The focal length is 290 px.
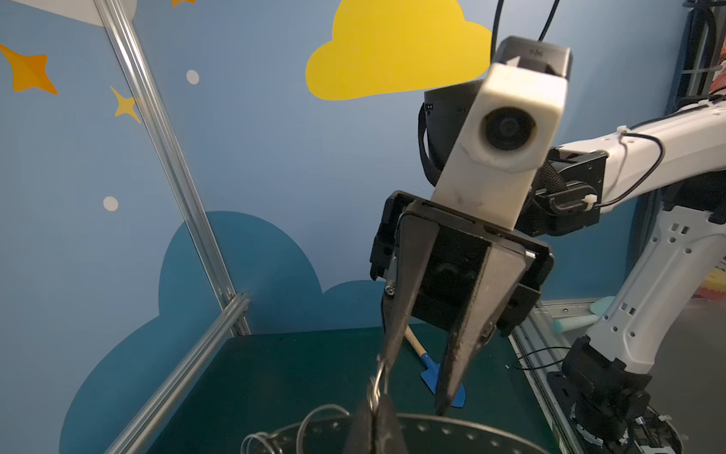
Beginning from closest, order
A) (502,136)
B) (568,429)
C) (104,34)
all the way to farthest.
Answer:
(502,136)
(568,429)
(104,34)

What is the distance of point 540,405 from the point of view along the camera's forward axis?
47.5 cm

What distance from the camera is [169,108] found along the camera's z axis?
2.064 ft

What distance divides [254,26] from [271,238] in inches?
15.82

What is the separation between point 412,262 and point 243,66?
59.5cm

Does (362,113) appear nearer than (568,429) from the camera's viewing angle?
No

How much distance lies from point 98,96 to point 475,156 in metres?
0.672

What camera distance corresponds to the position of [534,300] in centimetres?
16.5

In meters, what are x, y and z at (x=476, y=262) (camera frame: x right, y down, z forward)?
(0.066, 0.020, 0.164)

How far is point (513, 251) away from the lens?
15.2 cm

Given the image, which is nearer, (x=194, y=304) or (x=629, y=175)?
(x=629, y=175)

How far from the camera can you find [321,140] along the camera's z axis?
0.621 metres

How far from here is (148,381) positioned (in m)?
0.541

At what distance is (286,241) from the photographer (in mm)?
711

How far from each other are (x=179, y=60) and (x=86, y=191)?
0.284 m

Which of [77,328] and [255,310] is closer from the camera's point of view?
[77,328]

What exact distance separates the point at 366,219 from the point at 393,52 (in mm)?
316

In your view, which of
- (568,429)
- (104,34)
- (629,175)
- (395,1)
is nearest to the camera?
(629,175)

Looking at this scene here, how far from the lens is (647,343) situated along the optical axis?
13.84 inches

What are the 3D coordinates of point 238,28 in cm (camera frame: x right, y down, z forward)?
(-23.0, -34.2, 56.8)

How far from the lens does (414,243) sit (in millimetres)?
155

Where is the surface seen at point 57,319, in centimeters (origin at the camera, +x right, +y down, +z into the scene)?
(-44.4, 12.4, 42.7)

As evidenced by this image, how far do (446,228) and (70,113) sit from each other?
62.7 centimetres
